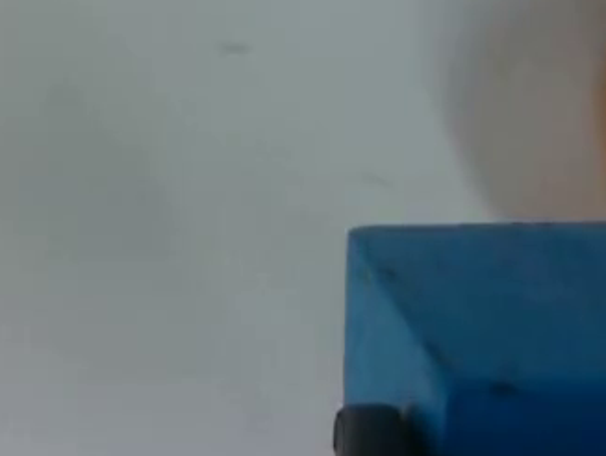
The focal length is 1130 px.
1. Verify: the spot at pixel (369,455) has smaller depth from the camera than the spot at pixel (260,164). Answer yes or no.
yes
2. Verify: the spot at pixel (312,147) has smaller depth from the camera than the spot at pixel (482,377). Answer yes or no.
no
3. Verify: the spot at pixel (534,232) has smaller depth from the camera than the spot at pixel (558,4). Answer yes or no.
yes
4. How far back from the lens is the spot at pixel (176,221)?
0.339 m
5. Give the 3D distance separating the spot at pixel (312,147) and the spot at pixel (558,4).
0.086 m
6. What is the true 3D distance from the spot at pixel (176,221) to the spot at pixel (534,232)?
0.195 m
